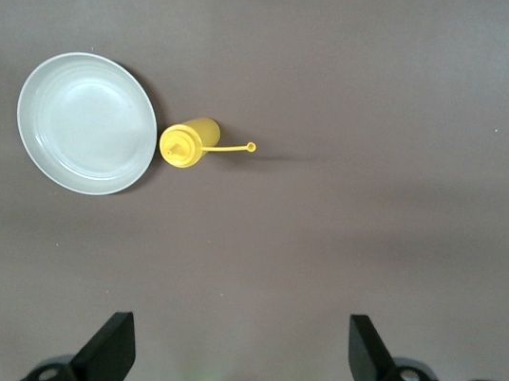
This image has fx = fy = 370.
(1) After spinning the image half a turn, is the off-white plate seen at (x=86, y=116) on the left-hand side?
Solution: No
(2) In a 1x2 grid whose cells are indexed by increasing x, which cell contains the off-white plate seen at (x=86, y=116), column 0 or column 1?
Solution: Column 0
